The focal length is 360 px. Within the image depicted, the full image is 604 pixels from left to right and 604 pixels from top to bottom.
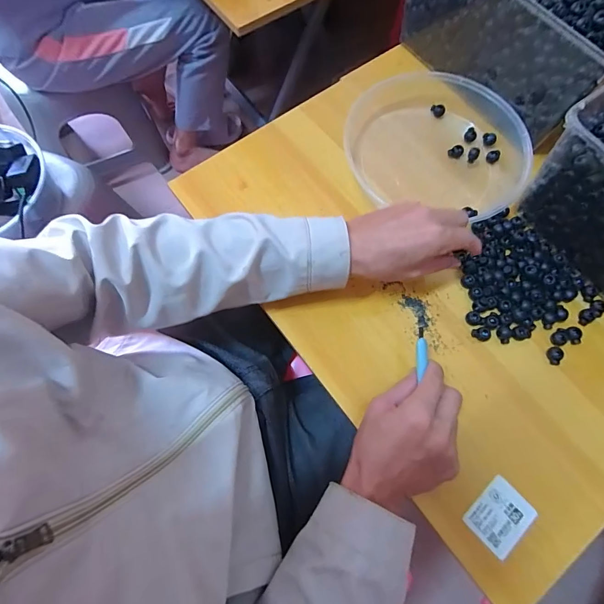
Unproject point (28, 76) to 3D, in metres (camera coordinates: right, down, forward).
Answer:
(-0.548, -0.451, 0.731)

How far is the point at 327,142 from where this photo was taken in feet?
1.638

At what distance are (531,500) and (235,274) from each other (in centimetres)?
36.1

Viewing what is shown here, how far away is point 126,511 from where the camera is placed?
0.905 ft

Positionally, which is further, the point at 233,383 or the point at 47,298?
the point at 233,383

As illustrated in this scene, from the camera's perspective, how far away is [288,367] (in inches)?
22.62

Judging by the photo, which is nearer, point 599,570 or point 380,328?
point 380,328

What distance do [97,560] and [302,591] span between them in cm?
16.2

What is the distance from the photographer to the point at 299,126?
516mm

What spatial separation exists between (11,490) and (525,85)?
0.613 meters

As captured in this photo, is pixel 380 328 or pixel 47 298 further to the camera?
pixel 380 328

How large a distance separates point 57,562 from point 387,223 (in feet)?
1.107

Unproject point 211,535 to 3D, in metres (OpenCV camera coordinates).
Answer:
(-0.072, 0.187, 0.291)

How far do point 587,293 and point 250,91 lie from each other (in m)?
1.177

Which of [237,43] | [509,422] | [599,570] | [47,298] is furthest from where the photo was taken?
[237,43]

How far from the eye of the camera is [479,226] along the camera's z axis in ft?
1.476

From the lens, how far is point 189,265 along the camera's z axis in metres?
0.330

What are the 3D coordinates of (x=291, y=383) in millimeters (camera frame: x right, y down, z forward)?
(-17, 127, 570)

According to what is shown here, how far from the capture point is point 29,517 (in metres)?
0.189

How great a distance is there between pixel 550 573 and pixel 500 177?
447 millimetres

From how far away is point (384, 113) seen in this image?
51.9 cm

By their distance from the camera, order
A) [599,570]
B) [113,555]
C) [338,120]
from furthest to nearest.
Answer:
[599,570] → [338,120] → [113,555]

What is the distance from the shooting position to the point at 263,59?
1.174m
